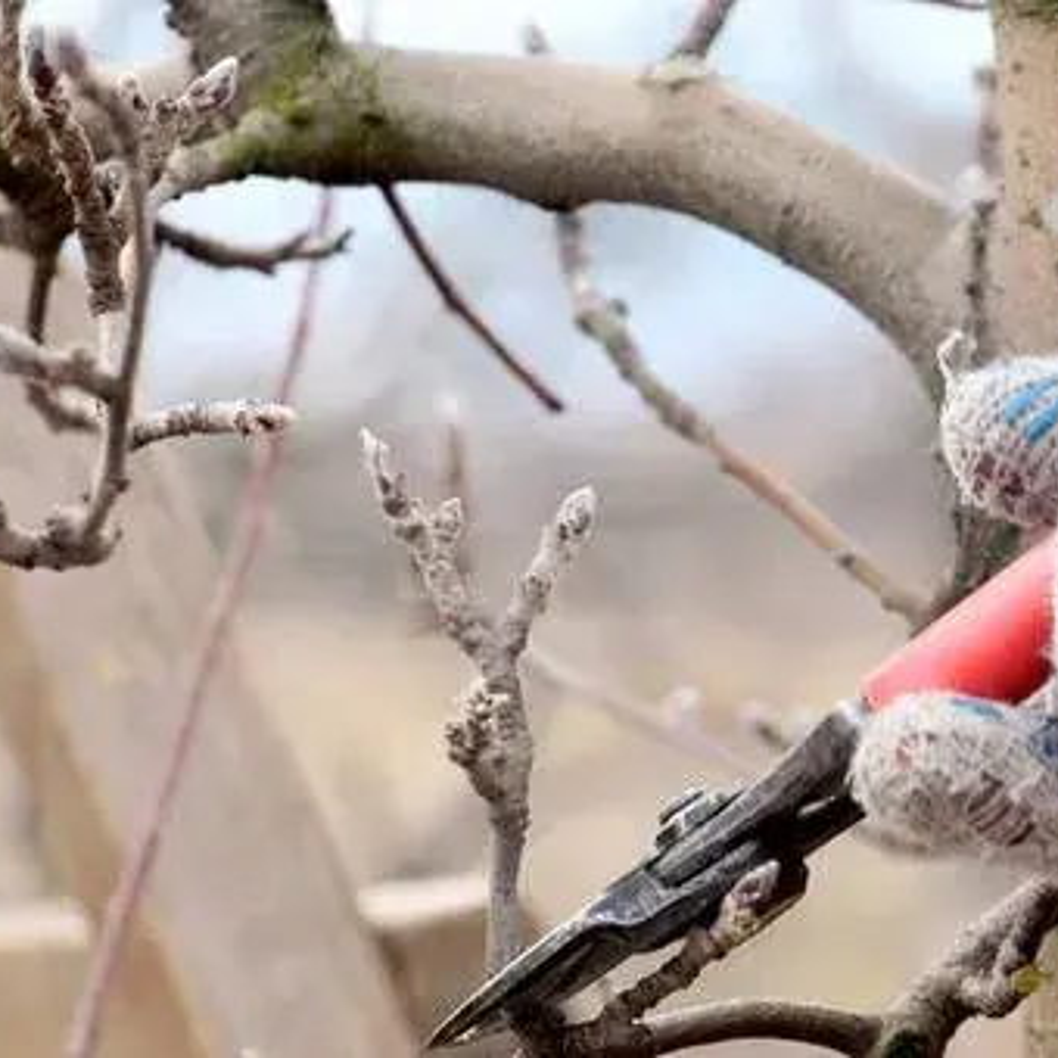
The distance from the orange handle grip near column 981, row 639 to the thin twig near column 493, row 664 is 10.0 cm.
The distance between the lens and the orange handle grip is 55.9 cm.
Relative to the camera, the pruning shear blade sits at a depth of 57.8 cm.
